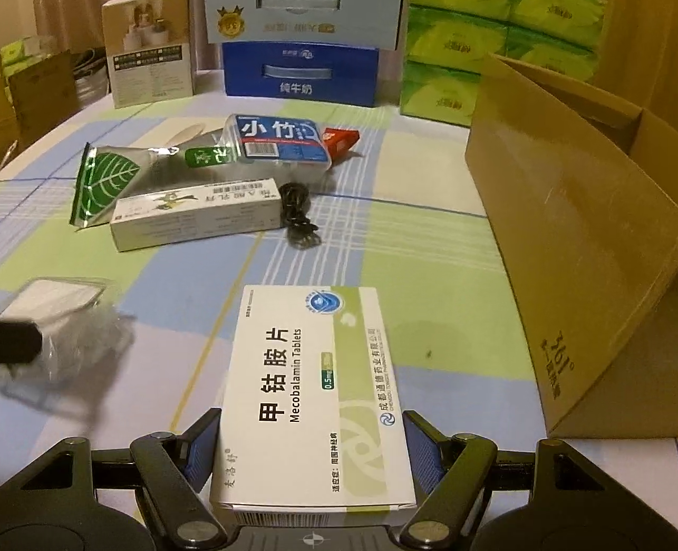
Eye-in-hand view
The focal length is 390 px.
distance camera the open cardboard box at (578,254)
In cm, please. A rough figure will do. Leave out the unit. 17
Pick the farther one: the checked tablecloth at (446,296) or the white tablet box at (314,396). checked tablecloth
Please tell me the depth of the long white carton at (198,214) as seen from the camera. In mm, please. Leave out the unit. 264
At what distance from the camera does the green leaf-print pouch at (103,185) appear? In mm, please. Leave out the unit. 286
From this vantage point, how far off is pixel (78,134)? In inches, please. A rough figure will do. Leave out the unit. 18
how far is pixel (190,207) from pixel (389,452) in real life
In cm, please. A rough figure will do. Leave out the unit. 22
